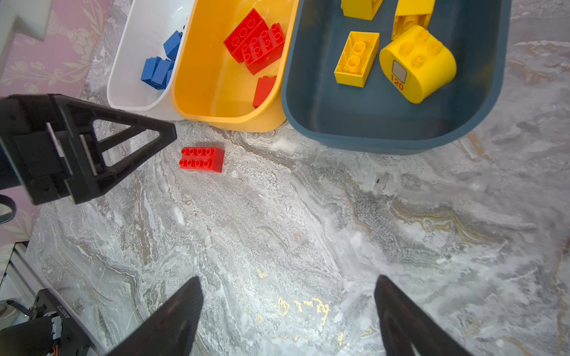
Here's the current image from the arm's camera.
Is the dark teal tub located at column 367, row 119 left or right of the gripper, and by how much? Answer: 9.2 cm right
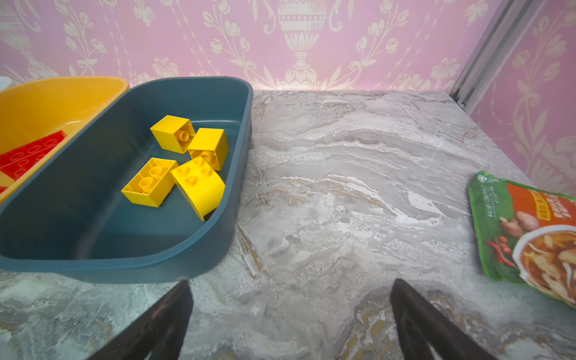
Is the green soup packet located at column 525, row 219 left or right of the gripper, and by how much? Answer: 22.1 cm right
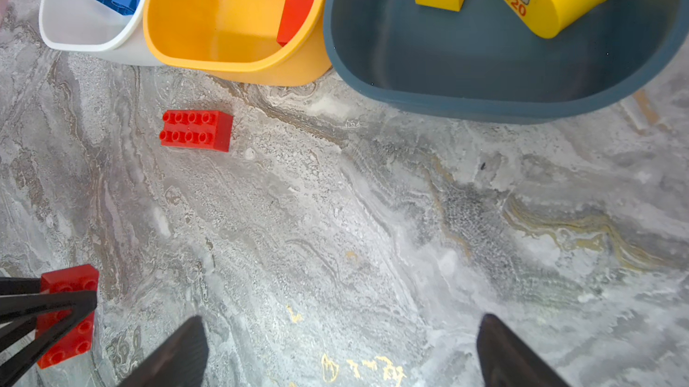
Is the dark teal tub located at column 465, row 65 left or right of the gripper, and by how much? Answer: 8.7 cm right
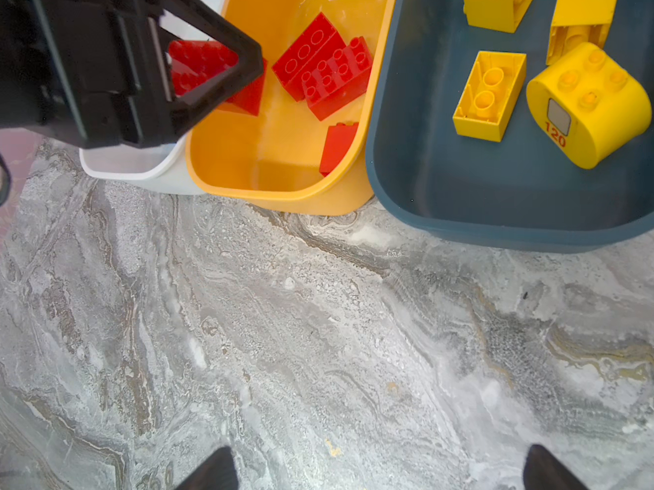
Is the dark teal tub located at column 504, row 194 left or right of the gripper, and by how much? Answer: 8.9 cm right
